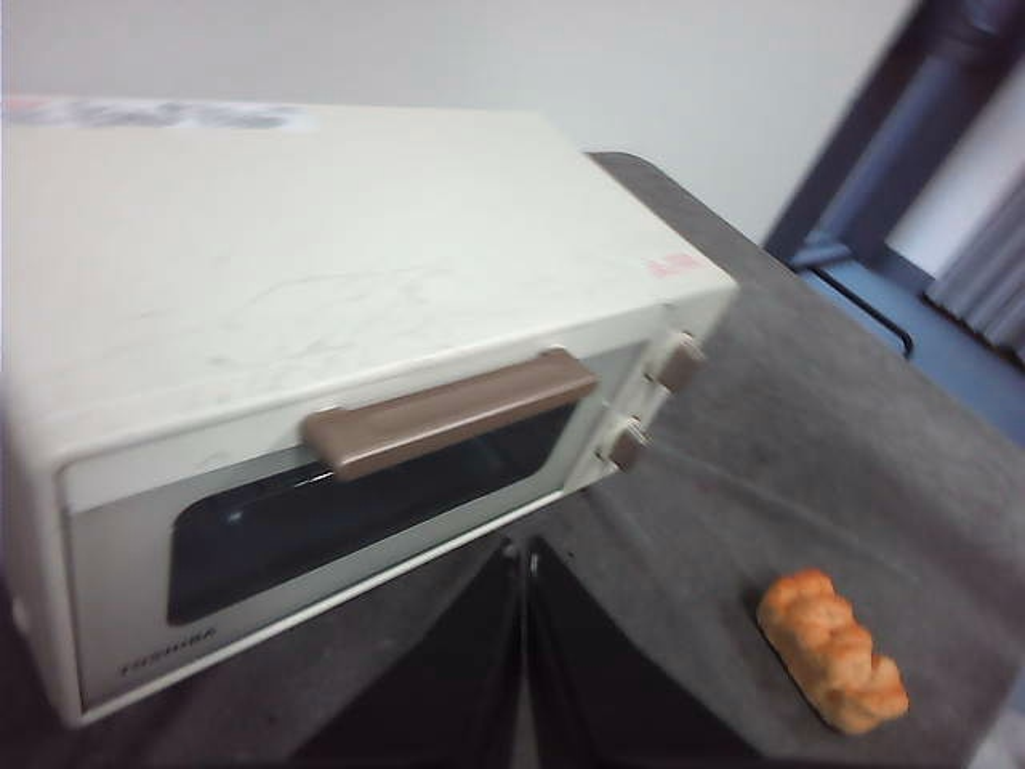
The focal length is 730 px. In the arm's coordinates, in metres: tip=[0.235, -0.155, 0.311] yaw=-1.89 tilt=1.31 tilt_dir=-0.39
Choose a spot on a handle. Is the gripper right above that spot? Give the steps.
Handle: at (361, 441)
Spot straight below the gripper: below the image
Error right in the image ≈ -0.037 m
Error up in the image ≈ 0.115 m
Image right, in the arm's axes = (cos(yaw), sin(yaw)) = (cos(-1.89), sin(-1.89)) = (-0.314, -0.949)
Image up, in the arm's axes = (-sin(yaw), cos(yaw)) = (0.949, -0.314)
Move = error right × image right + error up × image up = -0.037 × (-0.314, -0.949) + 0.115 × (0.949, -0.314) = (0.121, -0.001) m
Target = tip + move = (0.235, -0.155) + (0.121, -0.001) = (0.356, -0.156) m
Distance to move = √(0.121² + (-0.001)²) = 0.121 m
Lined up (within 0.02 m)? 0.121 ≥ 0.02, so no
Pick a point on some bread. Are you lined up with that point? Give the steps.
Bread: at (852, 684)
Spot straight below the gripper: below the image
Error right in the image ≈ 0.284 m
Error up in the image ≈ 0.177 m
Image right, in the arm's axes = (cos(yaw), sin(yaw)) = (cos(-1.89), sin(-1.89)) = (-0.314, -0.949)
Image up, in the arm's axes = (-sin(yaw), cos(yaw)) = (0.949, -0.314)
Move = error right × image right + error up × image up = 0.284 × (-0.314, -0.949) + 0.177 × (0.949, -0.314) = (0.079, -0.325) m
Target = tip + move = (0.235, -0.155) + (0.079, -0.325) = (0.314, -0.480) m
Distance to move = √(0.079² + (-0.325)²) = 0.334 m
Lined up (within 0.02 m)? 0.334 ≥ 0.02, so no
